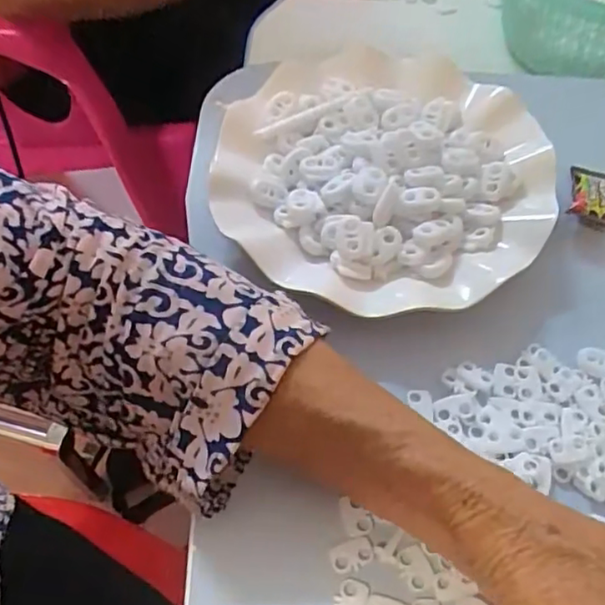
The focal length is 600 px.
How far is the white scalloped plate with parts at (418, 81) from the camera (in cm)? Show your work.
Edges: (209, 182), (555, 182)
Physical span ≈ 19.8 cm
Span in pixels = 555 − 209 = 346 px
Distance from the camera = focal length × physical span ÷ span in pixels = 600 × 19.8 ÷ 346 = 34.3 cm
